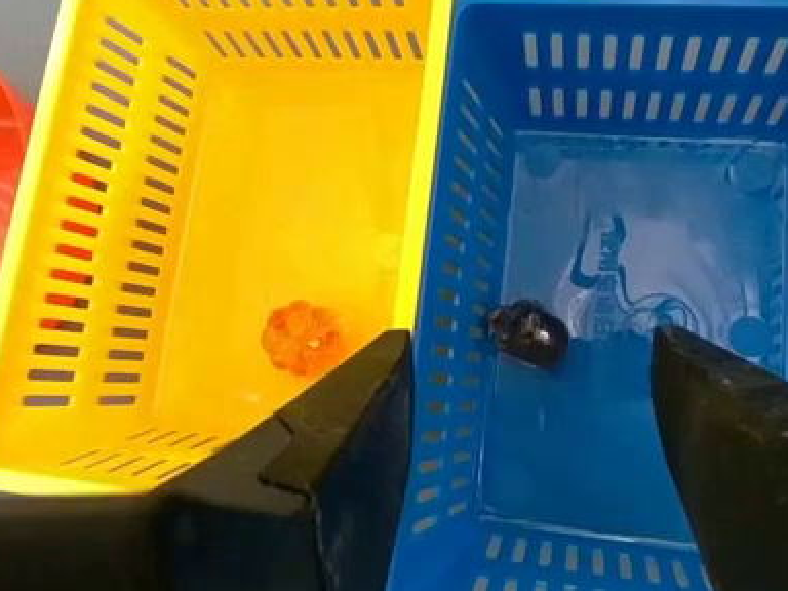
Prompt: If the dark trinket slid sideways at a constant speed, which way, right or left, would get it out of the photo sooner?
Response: Right

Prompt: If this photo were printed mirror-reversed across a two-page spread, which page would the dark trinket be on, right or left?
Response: Left

